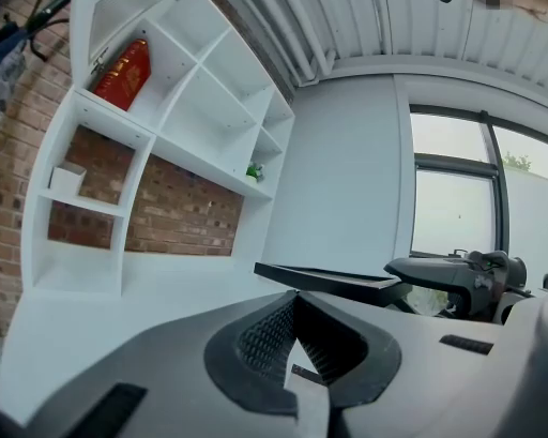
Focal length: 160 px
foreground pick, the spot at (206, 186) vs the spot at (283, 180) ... the spot at (206, 186)
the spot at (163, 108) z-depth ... 0.478 metres
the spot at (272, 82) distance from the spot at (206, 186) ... 0.781 metres
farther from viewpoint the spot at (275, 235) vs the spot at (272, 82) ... the spot at (275, 235)
